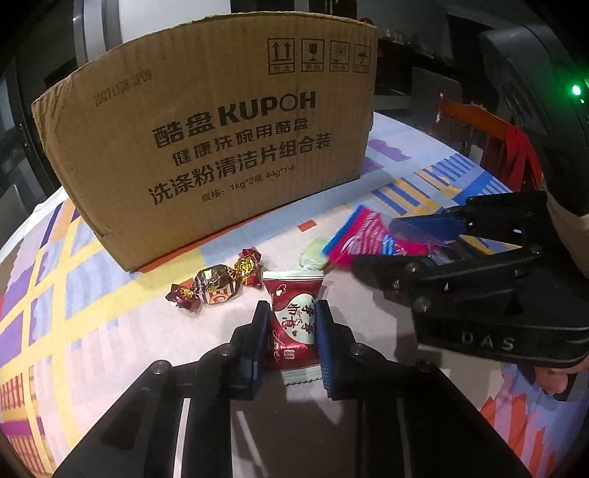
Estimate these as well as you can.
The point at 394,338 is 0.0 cm above the table.
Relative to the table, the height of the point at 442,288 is 5.2 cm.
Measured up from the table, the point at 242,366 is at 4.1 cm.
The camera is 12.2 cm above the table.
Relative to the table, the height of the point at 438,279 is 5.4 cm.
